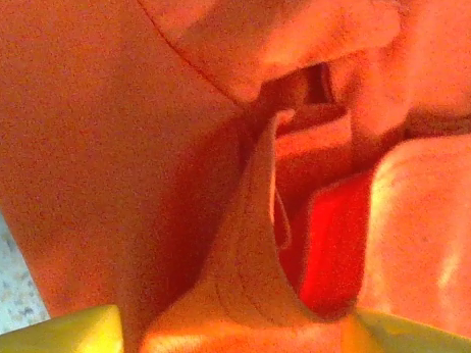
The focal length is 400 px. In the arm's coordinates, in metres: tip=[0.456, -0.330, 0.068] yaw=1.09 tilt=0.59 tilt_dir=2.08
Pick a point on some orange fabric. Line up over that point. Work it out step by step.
Orange fabric: at (114, 76)
Spot straight below the gripper: (221, 318)
Error right in the image ~ -0.025 m
Error up in the image ~ 0.067 m
Image right, in the arm's axes = (cos(yaw), sin(yaw)) = (cos(1.09), sin(1.09)) = (0.462, 0.887)
Image up, in the arm's axes = (-sin(yaw), cos(yaw)) = (-0.887, 0.462)
Move = error right * image right + error up * image up = -0.025 * (0.462, 0.887) + 0.067 * (-0.887, 0.462) = (-0.071, 0.009) m
Target = tip + move = (0.456, -0.330) + (-0.071, 0.009) = (0.385, -0.321) m
Distance to move = sqrt((-0.071)**2 + 0.009**2) = 0.072 m
Already lined up (within 0.02 m)? 0.072 >= 0.02, so no
